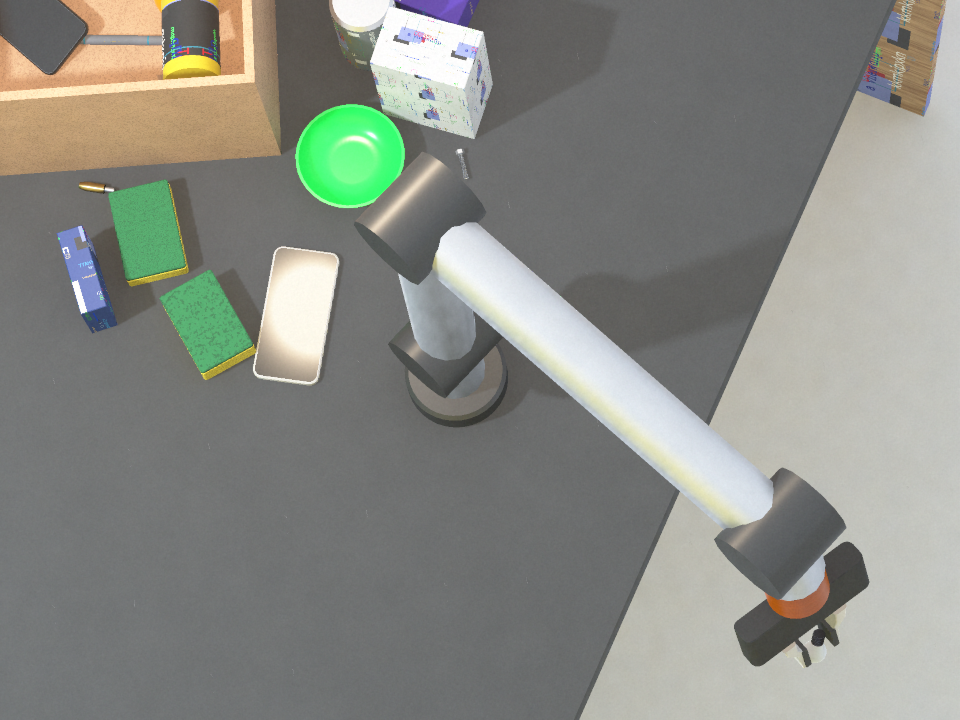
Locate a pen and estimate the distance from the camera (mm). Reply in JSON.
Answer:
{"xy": [122, 40], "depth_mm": 3754}

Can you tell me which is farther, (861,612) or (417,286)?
(861,612)

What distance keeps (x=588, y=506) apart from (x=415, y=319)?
35.3cm

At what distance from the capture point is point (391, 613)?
3.583 m

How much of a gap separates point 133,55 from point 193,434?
1.368 ft

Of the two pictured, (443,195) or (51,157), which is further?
(51,157)

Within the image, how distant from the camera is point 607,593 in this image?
357.4 centimetres

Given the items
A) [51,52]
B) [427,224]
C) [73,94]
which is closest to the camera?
[427,224]

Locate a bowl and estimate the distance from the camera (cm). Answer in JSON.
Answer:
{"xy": [349, 155], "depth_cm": 371.2}

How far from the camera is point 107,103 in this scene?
3545 mm

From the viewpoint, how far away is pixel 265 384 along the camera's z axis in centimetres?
365.6

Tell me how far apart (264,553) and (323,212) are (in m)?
0.364

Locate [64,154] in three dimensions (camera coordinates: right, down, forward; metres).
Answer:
(-0.427, -0.211, 3.683)

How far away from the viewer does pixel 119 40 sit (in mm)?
3754

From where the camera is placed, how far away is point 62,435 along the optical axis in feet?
11.992

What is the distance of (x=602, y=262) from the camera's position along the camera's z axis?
3.667 m

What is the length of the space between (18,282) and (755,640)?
93.7cm

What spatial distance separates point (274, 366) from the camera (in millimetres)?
3652

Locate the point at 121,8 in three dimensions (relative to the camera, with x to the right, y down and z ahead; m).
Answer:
(-0.377, -0.370, 3.774)
